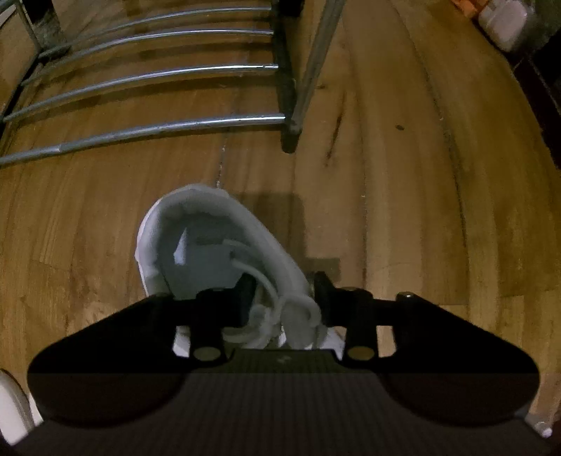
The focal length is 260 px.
(1) Tell me how far into the scene point x=440, y=80 sits, measured from the camera. Answer in inches. Return JSON.
Solution: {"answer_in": 12.2}
(2) What's the depth to point x=397, y=136 (inches)? Return JSON.
Solution: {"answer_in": 9.9}
(3) I want to know how far point x=70, y=261 is from the camera. Answer in inches. Return JSON.
Solution: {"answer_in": 6.3}
